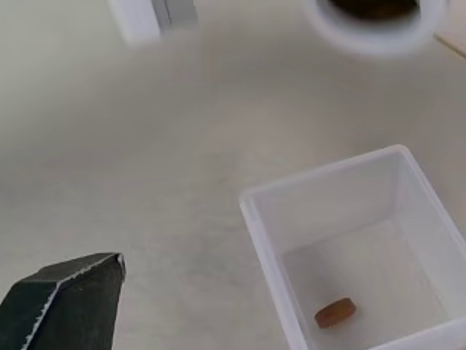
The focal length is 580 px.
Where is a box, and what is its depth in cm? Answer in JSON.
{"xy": [369, 267], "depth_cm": 26.1}
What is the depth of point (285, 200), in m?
0.27
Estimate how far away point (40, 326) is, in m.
0.07
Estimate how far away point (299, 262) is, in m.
0.27
